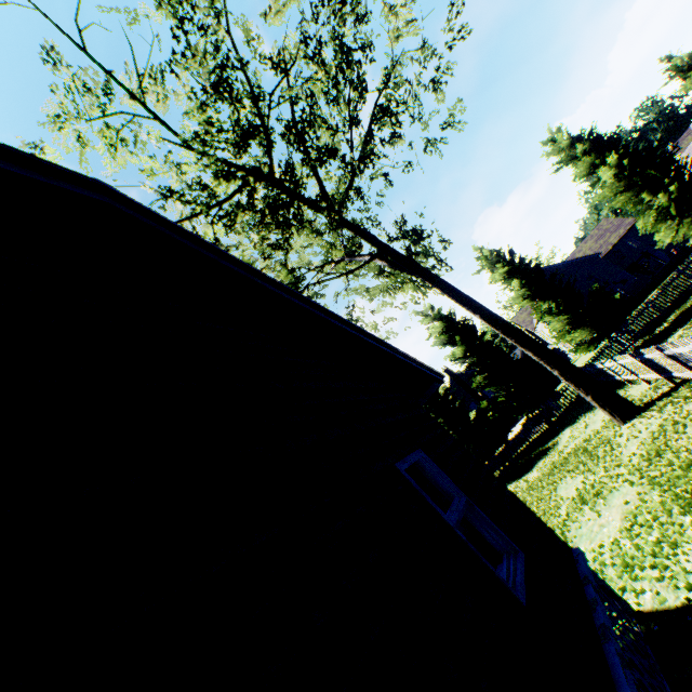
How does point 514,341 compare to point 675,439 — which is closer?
point 675,439

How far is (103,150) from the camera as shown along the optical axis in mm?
12414

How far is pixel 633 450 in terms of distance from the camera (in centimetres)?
933

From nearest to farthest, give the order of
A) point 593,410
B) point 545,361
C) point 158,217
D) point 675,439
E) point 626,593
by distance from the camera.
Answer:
point 158,217
point 626,593
point 675,439
point 545,361
point 593,410

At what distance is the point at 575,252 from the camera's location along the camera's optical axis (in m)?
57.4

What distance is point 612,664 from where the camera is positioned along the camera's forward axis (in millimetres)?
3107

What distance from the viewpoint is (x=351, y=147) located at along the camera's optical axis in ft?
43.2

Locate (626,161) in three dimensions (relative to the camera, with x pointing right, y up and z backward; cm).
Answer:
(1820, 1195, -2244)

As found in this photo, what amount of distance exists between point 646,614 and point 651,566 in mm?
925

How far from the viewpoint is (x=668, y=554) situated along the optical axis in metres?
5.24

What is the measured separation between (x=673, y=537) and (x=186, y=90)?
61.0 ft

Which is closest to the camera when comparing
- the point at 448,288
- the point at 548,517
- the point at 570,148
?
the point at 548,517

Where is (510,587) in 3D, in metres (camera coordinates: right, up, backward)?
(1.48, -2.17, -3.11)

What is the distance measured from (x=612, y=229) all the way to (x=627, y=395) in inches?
2093

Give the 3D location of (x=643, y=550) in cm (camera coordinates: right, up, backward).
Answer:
(496, -341, -576)

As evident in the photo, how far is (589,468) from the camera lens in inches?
417

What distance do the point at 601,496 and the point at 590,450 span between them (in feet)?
13.2

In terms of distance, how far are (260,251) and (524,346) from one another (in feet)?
42.7

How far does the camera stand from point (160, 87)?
12.6 m

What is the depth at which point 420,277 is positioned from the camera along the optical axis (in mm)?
14750

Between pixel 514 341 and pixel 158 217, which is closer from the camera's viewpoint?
pixel 158 217

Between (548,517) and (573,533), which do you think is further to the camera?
(548,517)

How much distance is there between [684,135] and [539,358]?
237ft
